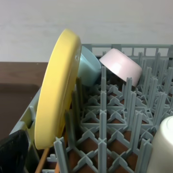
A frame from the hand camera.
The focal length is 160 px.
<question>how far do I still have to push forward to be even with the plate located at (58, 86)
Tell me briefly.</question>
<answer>81 millimetres from the fingertips.</answer>
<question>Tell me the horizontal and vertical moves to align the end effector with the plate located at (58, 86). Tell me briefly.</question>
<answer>Jog 48 millimetres left and 0 millimetres up.</answer>
